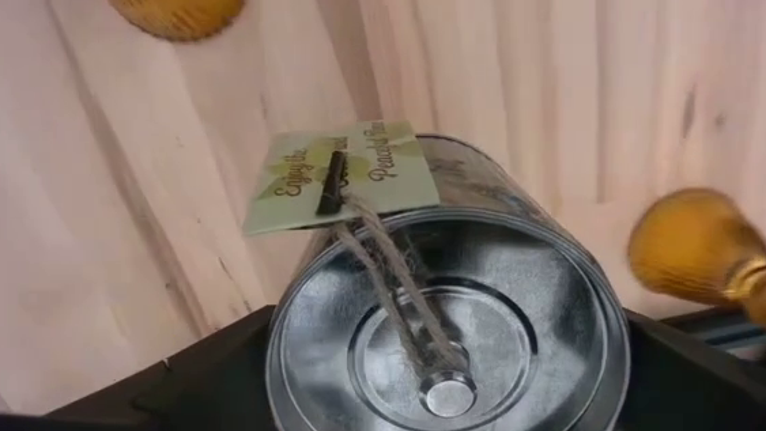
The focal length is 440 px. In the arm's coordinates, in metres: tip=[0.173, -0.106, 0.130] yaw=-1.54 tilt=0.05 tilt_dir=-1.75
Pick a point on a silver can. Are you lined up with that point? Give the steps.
Silver can: pixel (448, 367)
Where the gripper would land: (437, 322)
Offset right in the image ≈ -0.001 m
Offset up in the image ≈ 0.001 m
Image right, in the arm's axes = (cos(yaw), sin(yaw)) = (cos(-1.54), sin(-1.54)) = (0.031, -1.000)
Image up, in the arm's axes = (-sin(yaw), cos(yaw)) = (1.000, 0.031)
Move = offset right × image right + offset up × image up = -0.001 × (0.031, -1.000) + 0.001 × (1.000, 0.031) = (0.001, 0.001) m
Target = tip + move = (0.173, -0.106) + (0.001, 0.001) = (0.174, -0.105) m
Distance to move = √(0.001² + 0.001²) = 0.001 m
Lined up (within 0.02 m)? 0.001 < 0.02, so yes
